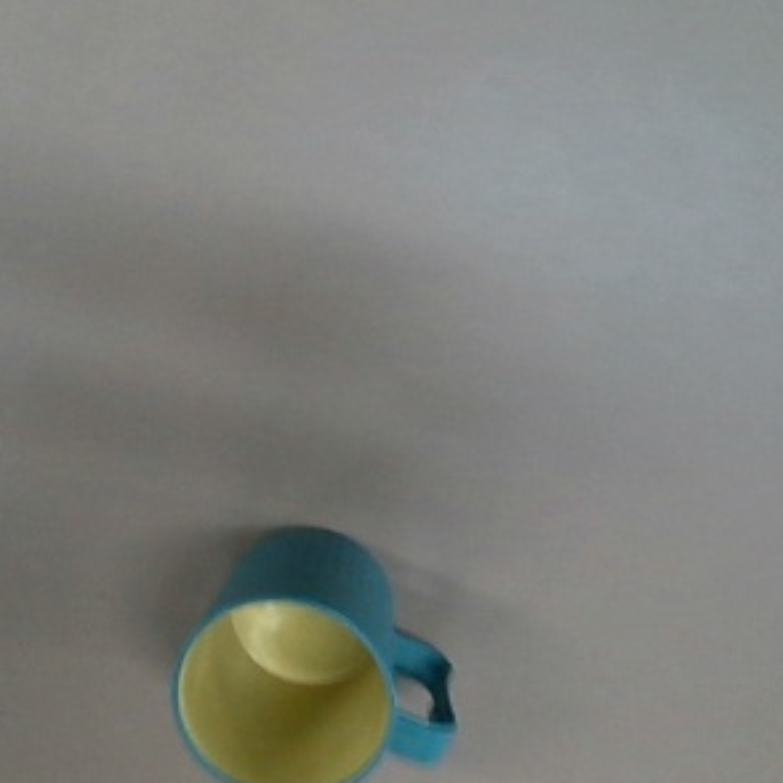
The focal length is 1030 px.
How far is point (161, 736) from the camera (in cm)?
48.1
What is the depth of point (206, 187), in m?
0.42
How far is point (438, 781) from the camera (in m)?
0.47
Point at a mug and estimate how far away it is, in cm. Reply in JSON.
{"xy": [288, 675], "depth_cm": 46.9}
